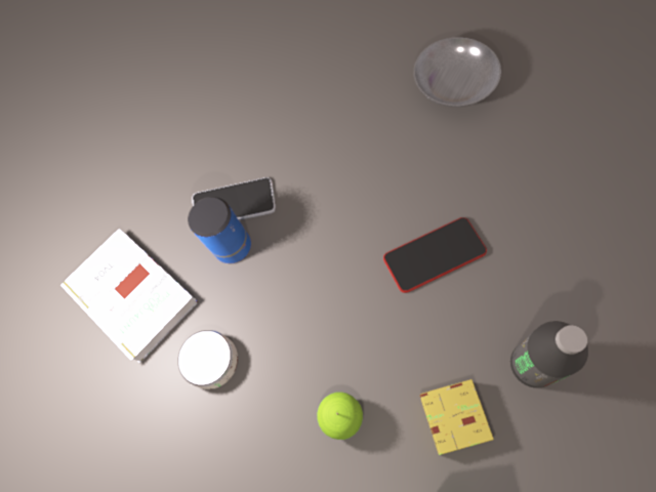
**Question:** Please tell me the depth of the box near (455,417) as seen from the camera. Don't use digits.
**Answer:** Seventy centimetres

**Question:** Range to pixel (362,311)? Don't use digits.
**Answer:** Eighty centimetres

**Question:** The bowl near (457,72) is how far from pixel (622,168)? Don't use digits.
**Answer:** Thirty-three centimetres

**Question:** Estimate depth: pixel (123,337). Don't use digits.
**Answer:** Eighty centimetres

